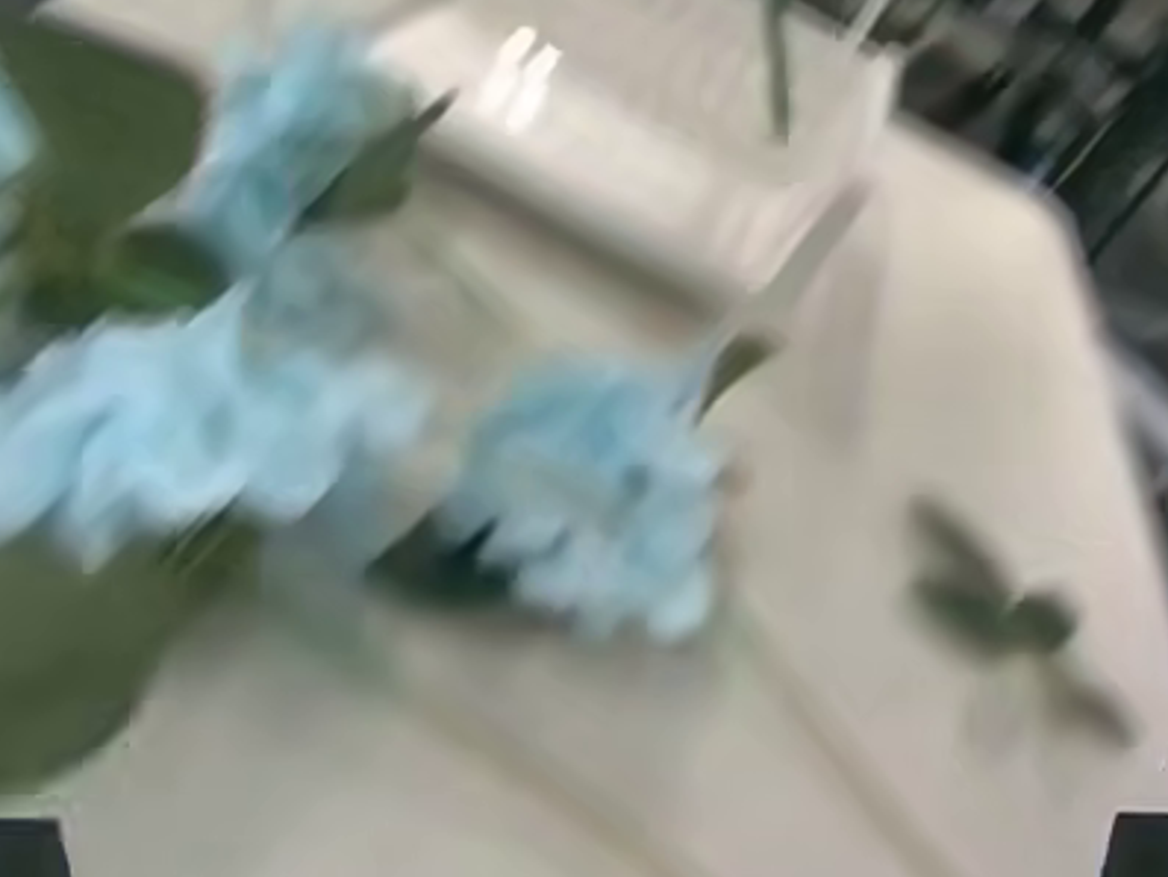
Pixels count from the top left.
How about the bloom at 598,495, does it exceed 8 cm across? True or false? true
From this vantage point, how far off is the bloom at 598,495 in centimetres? 41.1 cm
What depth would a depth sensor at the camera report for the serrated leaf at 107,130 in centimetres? 38.4 cm
